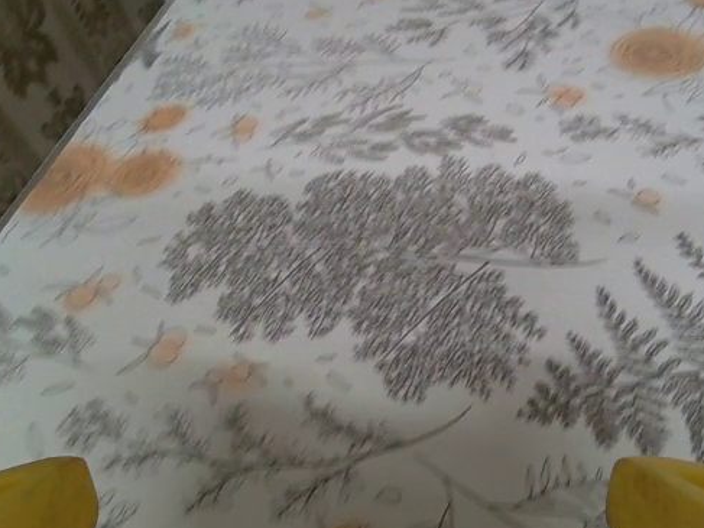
(1) Estimate the true distance between pixel x=411, y=23 and pixel x=392, y=73. Answer in cm.
Solution: 4.5 centimeters.
(2) So how far away from us is pixel x=99, y=291 in this picture? Answer in cm.
Solution: 21.8 centimeters.
(3) How much further from the camera does pixel x=409, y=197 appear to be than pixel x=162, y=391? Answer in cm.
Solution: 3.7 centimeters.
(4) For this image, determine the depth of pixel x=392, y=73. Answer in cm.
Solution: 27.7 centimeters.
(5) Which is closest to the camera between pixel x=127, y=465 and pixel x=421, y=177?
Solution: Pixel x=127, y=465.
(6) Is the separation between pixel x=411, y=23 and the camera under 20 centimeters?
Solution: No.
